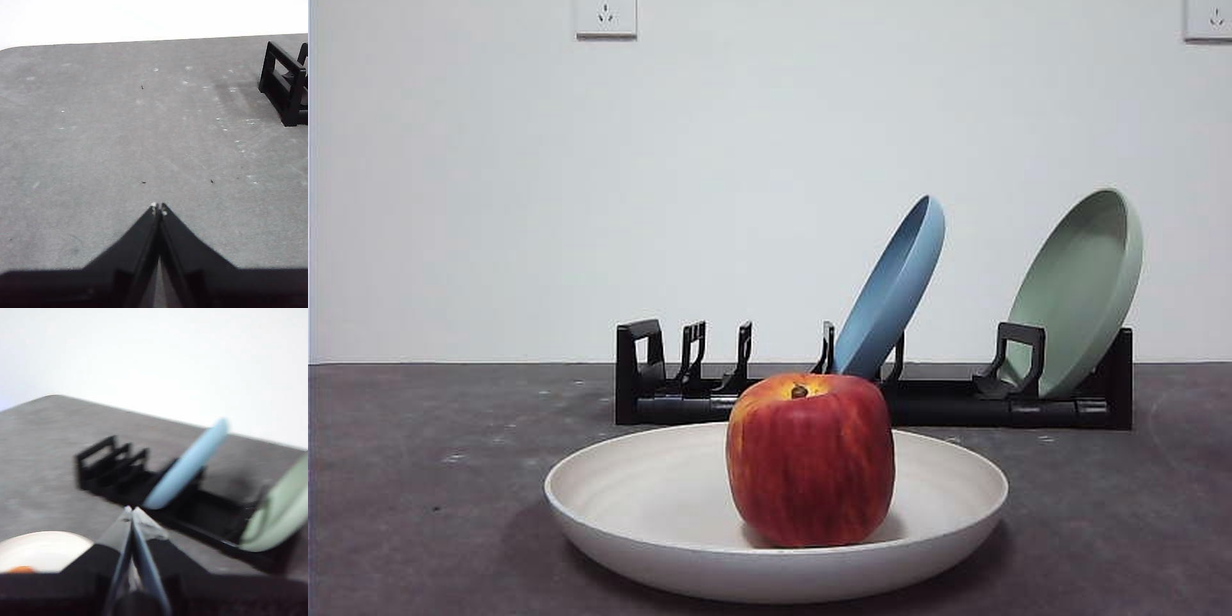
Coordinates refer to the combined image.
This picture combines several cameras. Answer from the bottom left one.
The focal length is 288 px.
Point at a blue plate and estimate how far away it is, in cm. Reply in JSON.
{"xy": [185, 469], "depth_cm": 40.6}
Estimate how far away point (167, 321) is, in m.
0.775
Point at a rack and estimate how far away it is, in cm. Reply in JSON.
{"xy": [115, 472], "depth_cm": 53.2}
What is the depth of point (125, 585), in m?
0.110
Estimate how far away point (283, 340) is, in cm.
65.4
